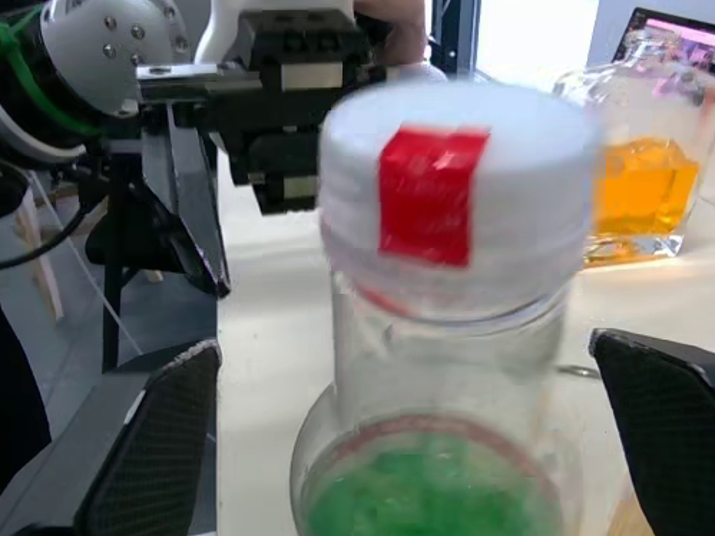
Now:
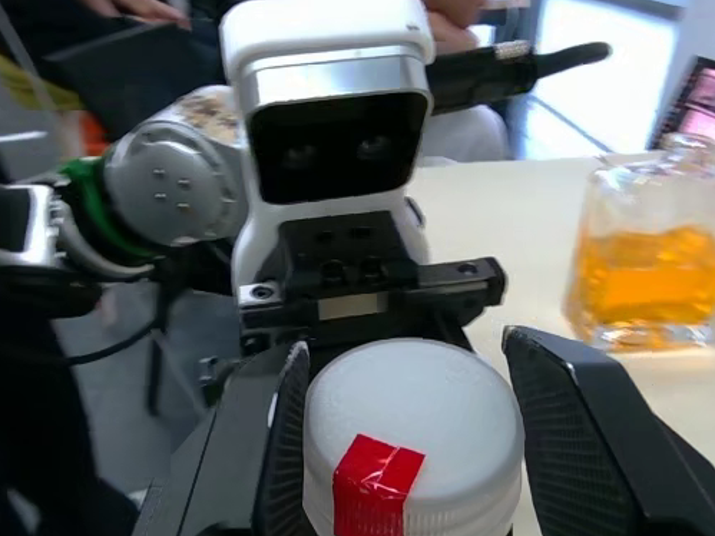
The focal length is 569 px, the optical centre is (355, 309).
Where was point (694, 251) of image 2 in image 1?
[660, 155]
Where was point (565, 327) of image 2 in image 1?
hidden
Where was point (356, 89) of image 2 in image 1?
out of view
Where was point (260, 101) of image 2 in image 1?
out of view
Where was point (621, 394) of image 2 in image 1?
on the gripper
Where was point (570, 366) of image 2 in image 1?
on the gripper
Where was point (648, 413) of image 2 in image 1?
on the gripper
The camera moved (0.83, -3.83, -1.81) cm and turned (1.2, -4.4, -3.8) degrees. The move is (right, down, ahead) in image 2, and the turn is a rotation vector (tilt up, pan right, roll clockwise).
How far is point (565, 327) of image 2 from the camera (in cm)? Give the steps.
Same point in image 1: hidden, so can't triangulate
Depth ≈ 41.5 cm
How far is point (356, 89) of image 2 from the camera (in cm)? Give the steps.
Same point in image 1: out of view, so can't triangulate
Depth ≈ 11.5 cm
